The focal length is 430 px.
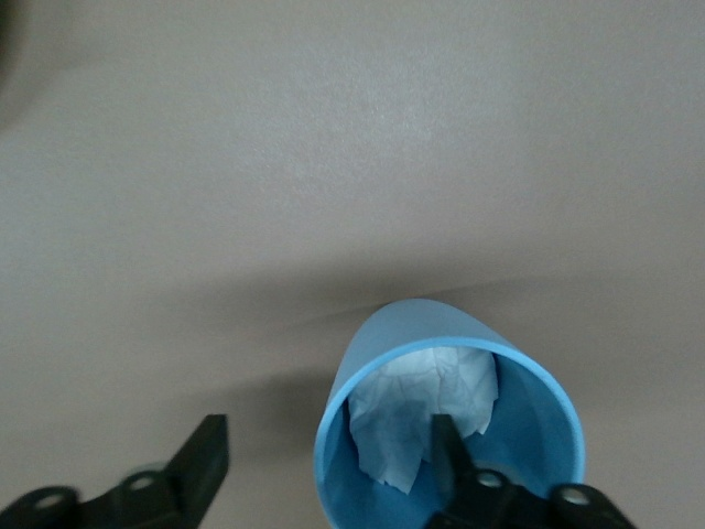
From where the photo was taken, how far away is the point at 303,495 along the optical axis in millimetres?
237

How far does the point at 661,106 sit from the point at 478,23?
3.83 inches

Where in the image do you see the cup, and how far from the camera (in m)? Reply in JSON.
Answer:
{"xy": [540, 423], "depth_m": 0.154}

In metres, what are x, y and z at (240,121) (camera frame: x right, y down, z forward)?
(-0.056, -0.072, 0.207)

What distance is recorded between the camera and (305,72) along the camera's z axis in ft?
0.668

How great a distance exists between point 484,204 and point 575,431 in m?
0.120

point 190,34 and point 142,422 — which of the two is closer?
point 190,34

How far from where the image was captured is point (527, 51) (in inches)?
7.93

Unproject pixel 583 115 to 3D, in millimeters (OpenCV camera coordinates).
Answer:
(110, -75, 206)

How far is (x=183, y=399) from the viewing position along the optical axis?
22.9 centimetres

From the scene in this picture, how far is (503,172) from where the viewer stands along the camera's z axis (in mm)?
210

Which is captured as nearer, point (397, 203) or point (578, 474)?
point (578, 474)

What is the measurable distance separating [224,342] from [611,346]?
0.204 metres

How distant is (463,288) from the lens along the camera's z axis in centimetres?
21.9

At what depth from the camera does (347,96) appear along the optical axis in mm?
205

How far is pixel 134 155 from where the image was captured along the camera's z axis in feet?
0.689

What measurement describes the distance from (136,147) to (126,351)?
0.106 m

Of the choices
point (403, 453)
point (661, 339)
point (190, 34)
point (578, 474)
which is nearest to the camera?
point (578, 474)
